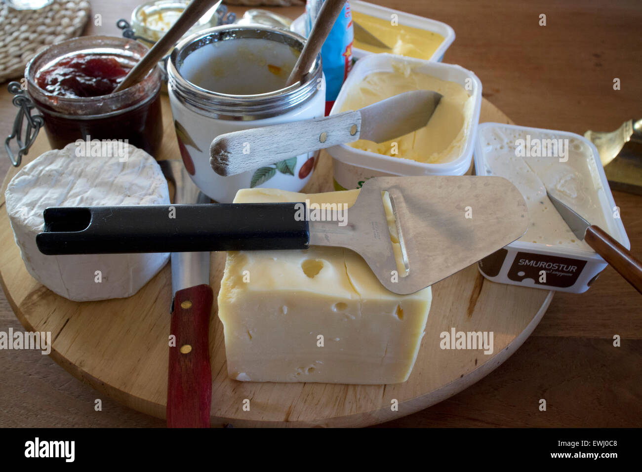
the plastic container of cream cheese near 546,225 est. width	10.1 centimetres
the cheese slicer near 363,230 size along longest axis	23.6 centimetres
width across the block of swiss cheese near 314,312	10.2 centimetres
required jaw opening for the small knife with wooden handle near 189,319	2.0 centimetres
nearer of the plastic container of cream cheese near 546,225 and the block of swiss cheese near 314,312	the block of swiss cheese
